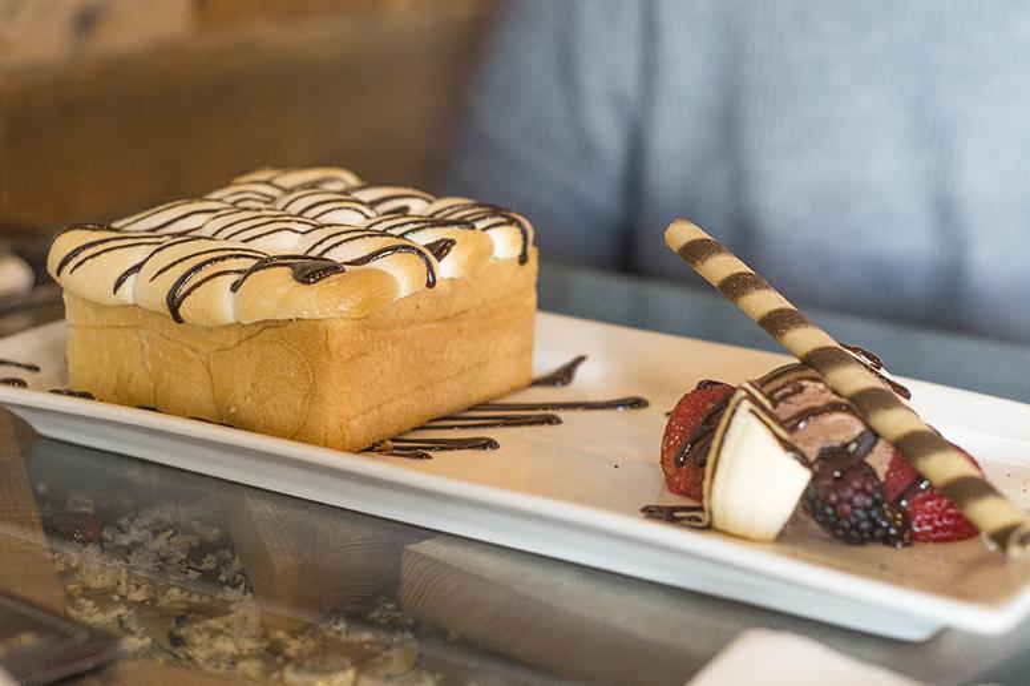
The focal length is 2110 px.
the whipped cream topping longest dimension (cm)	12.5
the blackberry length (cm)	2.5
camera depth of the whipped cream topping (cm)	55.0
